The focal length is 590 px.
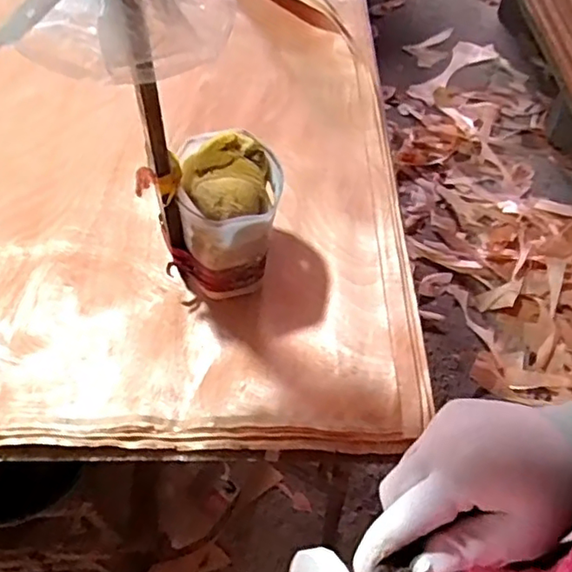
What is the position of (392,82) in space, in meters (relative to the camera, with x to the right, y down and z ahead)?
(0.388, -0.743, 2.166)

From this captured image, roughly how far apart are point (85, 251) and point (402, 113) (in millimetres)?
1616

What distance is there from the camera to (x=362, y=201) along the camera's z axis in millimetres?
777

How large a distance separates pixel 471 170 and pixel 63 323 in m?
1.584

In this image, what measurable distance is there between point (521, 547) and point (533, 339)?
1357 millimetres

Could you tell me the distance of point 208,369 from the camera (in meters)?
0.623

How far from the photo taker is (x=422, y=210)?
183.2cm

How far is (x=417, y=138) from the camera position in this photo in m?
1.984

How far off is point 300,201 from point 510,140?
4.884 feet

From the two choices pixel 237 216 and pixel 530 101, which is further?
pixel 530 101

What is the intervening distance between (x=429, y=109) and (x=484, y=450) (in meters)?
1.957

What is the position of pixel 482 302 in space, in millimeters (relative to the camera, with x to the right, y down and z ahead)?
(537, 46, 1626)

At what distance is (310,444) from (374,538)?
274 millimetres

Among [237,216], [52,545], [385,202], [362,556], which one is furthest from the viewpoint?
[52,545]

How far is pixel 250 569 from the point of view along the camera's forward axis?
1.278 metres

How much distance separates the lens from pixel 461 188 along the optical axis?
6.164ft

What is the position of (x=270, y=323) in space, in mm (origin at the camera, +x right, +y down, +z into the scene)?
(-17, 43, 671)

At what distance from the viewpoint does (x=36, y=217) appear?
0.739 meters

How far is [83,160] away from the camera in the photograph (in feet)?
2.604

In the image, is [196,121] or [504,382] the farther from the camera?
[504,382]

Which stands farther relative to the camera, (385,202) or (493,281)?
(493,281)

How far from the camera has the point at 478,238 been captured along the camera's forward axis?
68.91 inches

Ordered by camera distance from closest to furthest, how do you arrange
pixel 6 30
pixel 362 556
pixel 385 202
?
pixel 362 556, pixel 6 30, pixel 385 202
